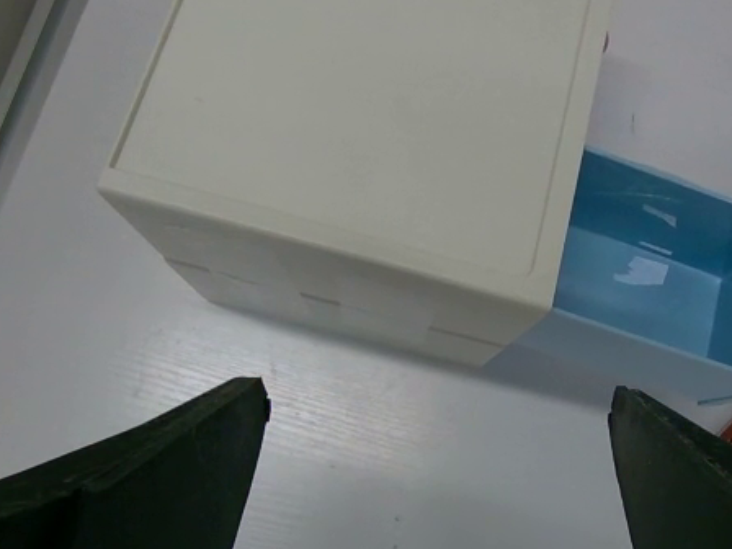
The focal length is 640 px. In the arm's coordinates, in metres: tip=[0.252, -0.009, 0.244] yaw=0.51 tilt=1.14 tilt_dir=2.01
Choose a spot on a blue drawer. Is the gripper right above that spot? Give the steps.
Blue drawer: at (682, 272)
Spot straight below the gripper: (387, 454)
Gap right in the image: about 0.144 m
Gap up in the image: about 0.089 m
Image right, in the arm's axes = (cos(yaw), sin(yaw)) = (cos(0.51), sin(0.51)) = (0.873, 0.488)
Image up, in the arm's axes = (-sin(yaw), cos(yaw)) = (-0.488, 0.873)
Move = gap right * image right + gap up * image up = 0.144 * (0.873, 0.488) + 0.089 * (-0.488, 0.873) = (0.082, 0.148) m
New position = tip + move = (0.252, -0.009) + (0.082, 0.148) = (0.334, 0.139) m
Distance to move = sqrt(0.082^2 + 0.148^2) = 0.169 m
Lined up (within 0.02 m)? 0.169 >= 0.02, so no
